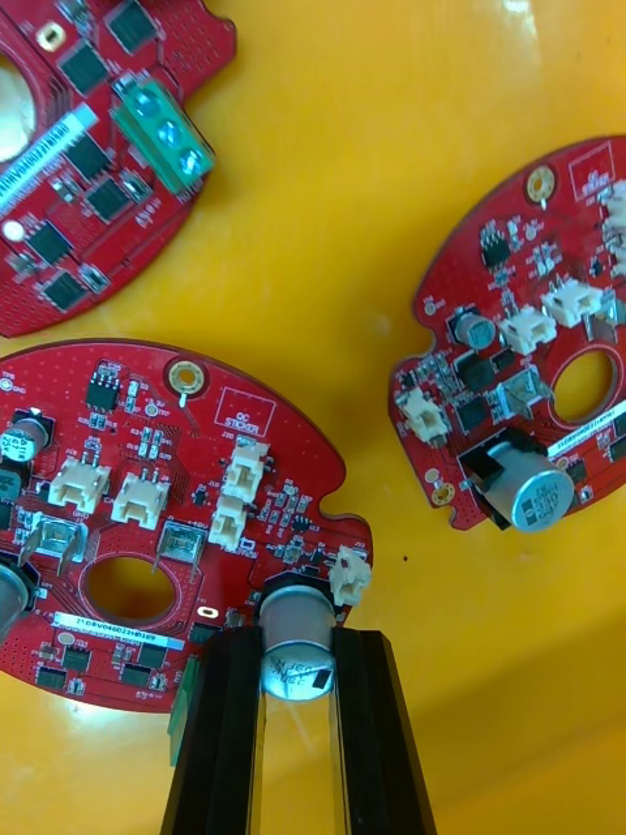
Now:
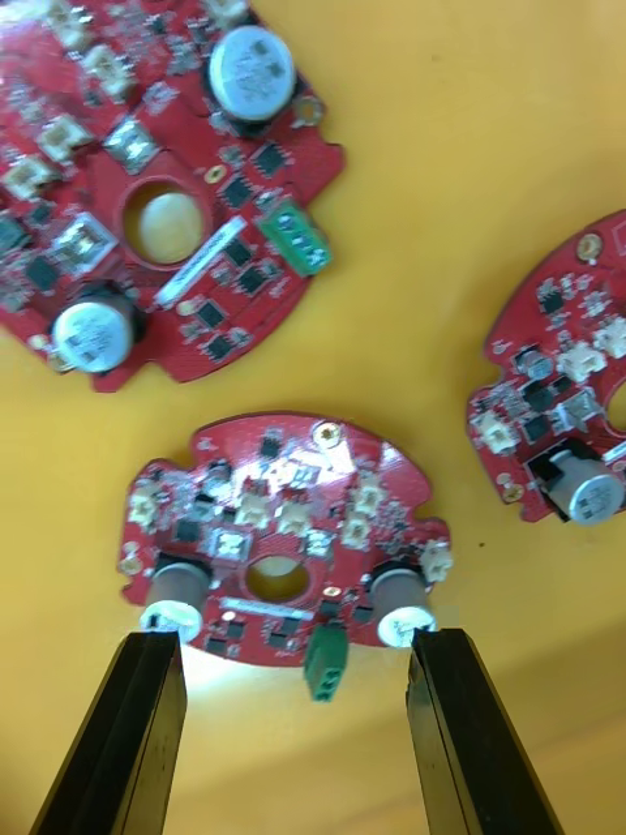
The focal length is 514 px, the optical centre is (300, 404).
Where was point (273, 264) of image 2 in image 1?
[138, 179]
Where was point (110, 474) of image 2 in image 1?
out of view
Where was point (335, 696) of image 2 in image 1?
hidden
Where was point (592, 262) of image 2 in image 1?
[543, 205]
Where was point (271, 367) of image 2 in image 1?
[139, 323]
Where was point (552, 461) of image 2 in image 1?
[490, 454]
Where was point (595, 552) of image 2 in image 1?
[532, 565]
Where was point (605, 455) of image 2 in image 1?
[549, 450]
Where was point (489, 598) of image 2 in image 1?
[413, 621]
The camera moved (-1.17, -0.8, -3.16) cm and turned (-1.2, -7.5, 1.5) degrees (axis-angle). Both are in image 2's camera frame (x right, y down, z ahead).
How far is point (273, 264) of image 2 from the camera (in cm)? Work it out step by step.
In image 1: (138, 179)
Lens distortion: small
Corrected for the turn = (138, 179) rotated by (1.2, 7.5, -1.5) degrees = (203, 177)
Disparity in y = 177 - 264 = -87 px
Pixels from centre = 177 - 404 = -227 px
Depth = (focal length * move down - pixels from centre * move ahead) / disparity = (514 * (-0.8) - (-227) * (-3.16)) / (-87) = (-411.2 - 717.32) / (-87) = -1128.52 / (-87) = 13.0 cm
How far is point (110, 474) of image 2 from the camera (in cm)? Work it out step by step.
In image 1: out of view, so can't triangulate
Depth ≈ 14.4 cm
